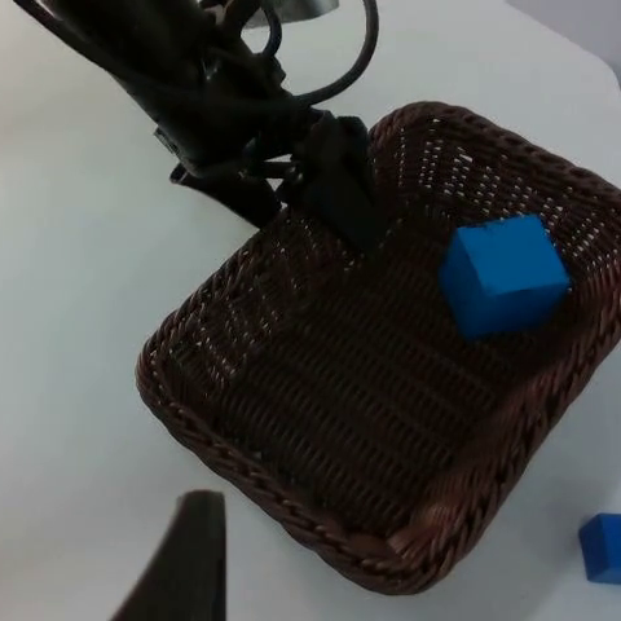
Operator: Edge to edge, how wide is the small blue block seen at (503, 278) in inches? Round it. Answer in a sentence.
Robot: I'd say 3 in.
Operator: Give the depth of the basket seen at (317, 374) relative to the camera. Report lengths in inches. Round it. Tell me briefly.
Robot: Estimated at 19 in.
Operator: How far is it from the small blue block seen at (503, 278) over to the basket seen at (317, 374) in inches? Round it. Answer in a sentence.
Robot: They're about 5 in apart.
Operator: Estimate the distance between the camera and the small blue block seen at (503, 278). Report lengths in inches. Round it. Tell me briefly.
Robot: Roughly 18 in from the viewpoint.
